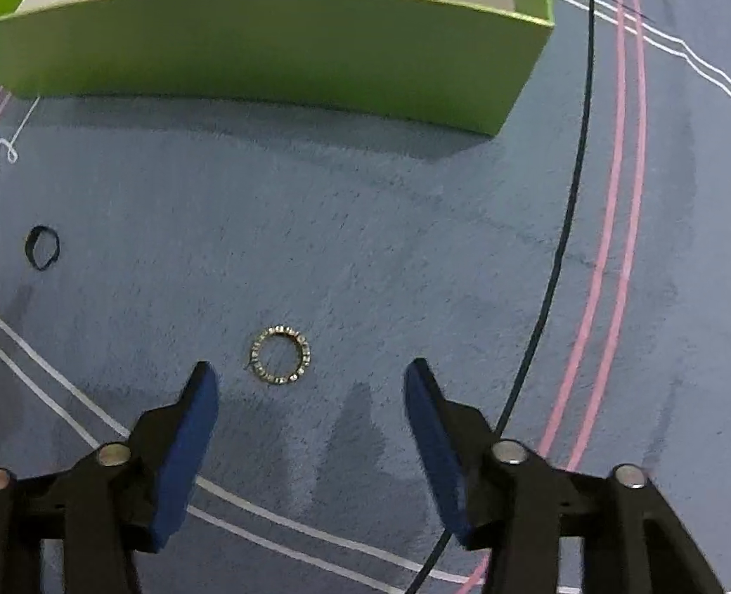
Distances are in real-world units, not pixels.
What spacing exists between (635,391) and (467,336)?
0.279 ft

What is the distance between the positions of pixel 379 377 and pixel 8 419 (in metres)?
0.18

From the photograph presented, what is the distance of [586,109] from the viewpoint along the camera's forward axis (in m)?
0.18

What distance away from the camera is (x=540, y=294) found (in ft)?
0.55

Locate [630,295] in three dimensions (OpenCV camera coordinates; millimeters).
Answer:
(119, 2, 168)

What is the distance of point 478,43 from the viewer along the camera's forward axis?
12.0 centimetres

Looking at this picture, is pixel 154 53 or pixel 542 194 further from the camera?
pixel 542 194

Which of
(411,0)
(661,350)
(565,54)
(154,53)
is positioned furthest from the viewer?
(565,54)

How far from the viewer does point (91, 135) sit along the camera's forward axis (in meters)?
0.17

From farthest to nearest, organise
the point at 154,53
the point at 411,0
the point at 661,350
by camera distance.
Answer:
1. the point at 661,350
2. the point at 154,53
3. the point at 411,0

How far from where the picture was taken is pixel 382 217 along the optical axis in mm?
171

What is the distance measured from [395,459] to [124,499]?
0.11m

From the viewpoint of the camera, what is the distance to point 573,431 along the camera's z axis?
158mm

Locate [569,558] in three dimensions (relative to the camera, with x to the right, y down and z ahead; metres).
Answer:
(0.092, 0.114, 0.149)

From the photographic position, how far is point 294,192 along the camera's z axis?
0.563ft

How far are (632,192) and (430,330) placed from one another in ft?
0.40

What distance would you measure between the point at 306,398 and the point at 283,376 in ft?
0.04

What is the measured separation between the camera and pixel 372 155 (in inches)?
6.89

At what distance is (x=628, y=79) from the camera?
0.609 feet

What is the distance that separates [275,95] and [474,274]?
0.371ft

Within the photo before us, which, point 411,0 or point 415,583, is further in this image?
point 415,583

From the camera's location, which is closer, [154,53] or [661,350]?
[154,53]

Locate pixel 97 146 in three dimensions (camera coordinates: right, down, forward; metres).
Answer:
(-0.131, -0.073, 0.174)
